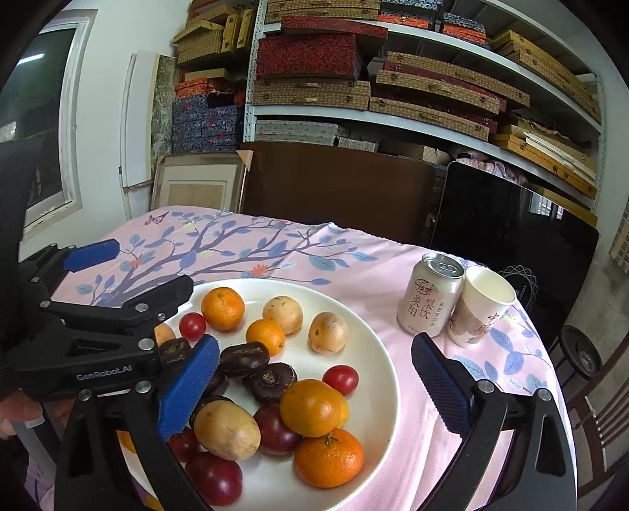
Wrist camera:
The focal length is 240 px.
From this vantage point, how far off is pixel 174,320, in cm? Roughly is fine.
23 cm
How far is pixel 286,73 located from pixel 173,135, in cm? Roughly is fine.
89 cm
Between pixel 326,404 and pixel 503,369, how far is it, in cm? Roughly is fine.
24 cm
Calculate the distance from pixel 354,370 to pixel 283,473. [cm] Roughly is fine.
11 cm
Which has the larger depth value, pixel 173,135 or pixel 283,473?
Pixel 173,135
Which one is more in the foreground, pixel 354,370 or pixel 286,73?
Pixel 354,370
